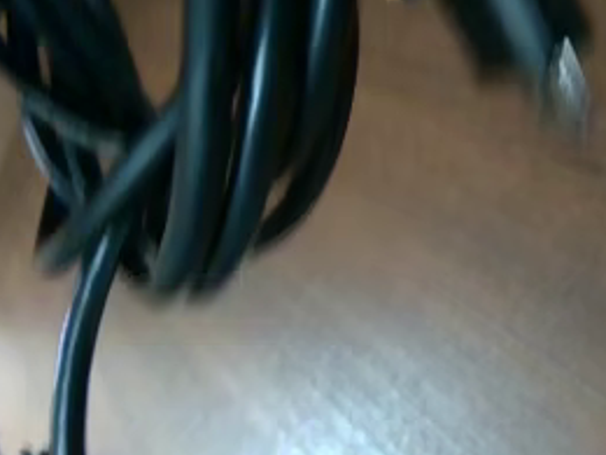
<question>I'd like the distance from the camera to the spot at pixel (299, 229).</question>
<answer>Roughly 0.383 meters</answer>
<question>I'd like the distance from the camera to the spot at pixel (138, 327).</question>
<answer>Roughly 0.499 meters</answer>
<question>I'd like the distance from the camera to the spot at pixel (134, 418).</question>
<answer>Roughly 0.475 meters</answer>
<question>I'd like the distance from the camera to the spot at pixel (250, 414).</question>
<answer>Roughly 0.378 meters</answer>
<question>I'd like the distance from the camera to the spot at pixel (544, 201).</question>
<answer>Roughly 0.265 meters</answer>
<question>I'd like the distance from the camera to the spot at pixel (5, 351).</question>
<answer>Roughly 0.684 meters</answer>
